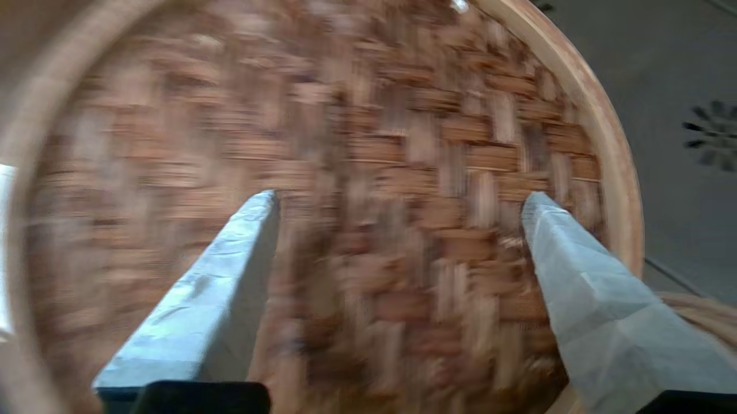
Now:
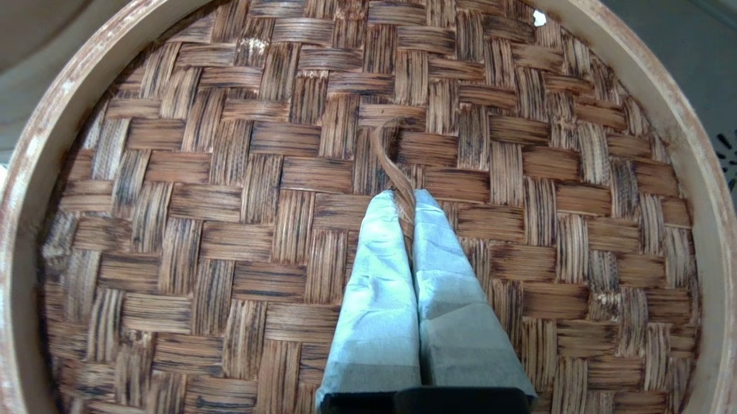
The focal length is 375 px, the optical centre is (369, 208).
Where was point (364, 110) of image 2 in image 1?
[297, 92]
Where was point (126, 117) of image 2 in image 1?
[95, 111]
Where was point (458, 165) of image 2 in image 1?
[377, 132]
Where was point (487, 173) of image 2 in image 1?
[403, 138]
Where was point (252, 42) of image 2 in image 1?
[200, 39]
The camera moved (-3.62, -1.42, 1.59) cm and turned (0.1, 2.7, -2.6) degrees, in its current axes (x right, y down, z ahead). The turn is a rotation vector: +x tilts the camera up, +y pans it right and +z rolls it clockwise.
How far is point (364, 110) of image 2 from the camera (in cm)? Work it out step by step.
In image 1: (297, 92)
Lens distortion: small
With the camera's turn undone = (297, 92) rotated by (-0.1, -2.7, 2.6) degrees = (284, 88)
Disparity in x = 284 - 364 = -80 px
Pixels from centre = 284 - 369 = -85 px
Depth = (focal length * move right - pixels from centre * move ahead) / disparity = (375 * (-3.62) - (-85) * 1.59) / (-80) = (-1357.5 - (-135.15)) / (-80) = -1222.35 / (-80) = 15.3 cm
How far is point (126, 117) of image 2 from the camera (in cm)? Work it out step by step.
In image 1: (95, 111)
Lens distortion: small
With the camera's turn undone = (95, 111) rotated by (-0.1, -2.7, 2.6) degrees = (72, 95)
Disparity in x = 72 - 126 = -54 px
Pixels from centre = 72 - 369 = -297 px
Depth = (focal length * move right - pixels from centre * move ahead) / disparity = (375 * (-3.62) - (-297) * 1.59) / (-54) = (-1357.5 - (-472.23)) / (-54) = -885.27 / (-54) = 16.4 cm
